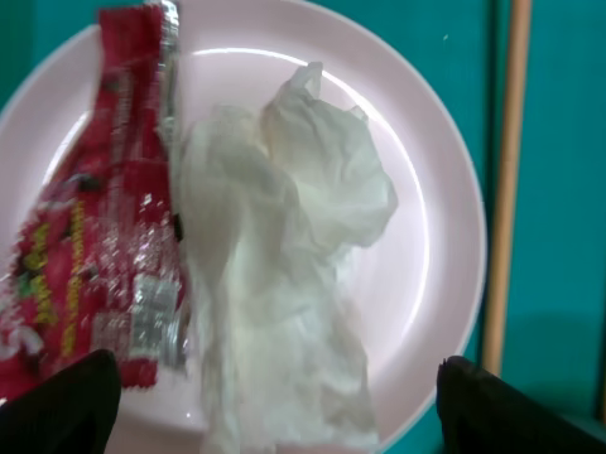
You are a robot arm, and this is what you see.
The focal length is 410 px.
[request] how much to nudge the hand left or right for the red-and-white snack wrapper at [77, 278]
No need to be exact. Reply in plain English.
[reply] About 0.07 m to the left.
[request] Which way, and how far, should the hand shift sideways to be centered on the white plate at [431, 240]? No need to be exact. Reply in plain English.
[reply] Best guess: 0.06 m to the right.
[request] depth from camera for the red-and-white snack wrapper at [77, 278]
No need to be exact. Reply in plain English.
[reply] Its depth is about 0.14 m.
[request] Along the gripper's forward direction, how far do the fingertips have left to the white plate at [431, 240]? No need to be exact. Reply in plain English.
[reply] Roughly 0.08 m ahead of the tips.
